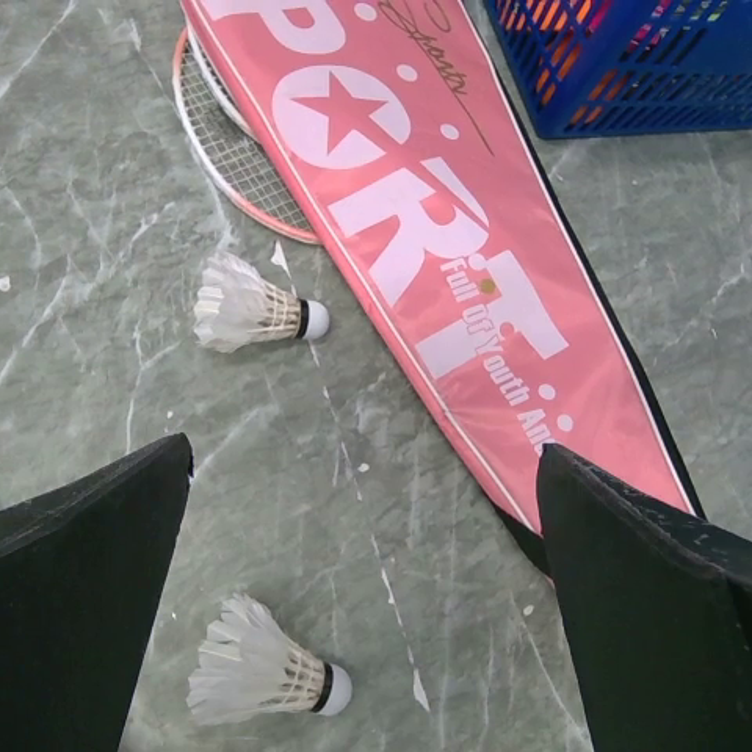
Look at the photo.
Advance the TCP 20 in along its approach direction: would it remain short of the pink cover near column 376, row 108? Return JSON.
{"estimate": false}
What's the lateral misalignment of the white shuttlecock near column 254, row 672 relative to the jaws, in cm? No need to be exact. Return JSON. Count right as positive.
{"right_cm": -6}
